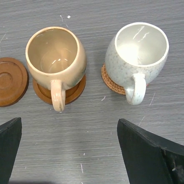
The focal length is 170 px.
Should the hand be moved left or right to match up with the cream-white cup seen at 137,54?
right
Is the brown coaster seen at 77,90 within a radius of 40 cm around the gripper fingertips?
yes
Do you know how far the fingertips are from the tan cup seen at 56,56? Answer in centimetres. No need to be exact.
approx. 20 cm
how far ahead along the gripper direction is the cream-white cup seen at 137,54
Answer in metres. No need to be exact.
approx. 0.18 m
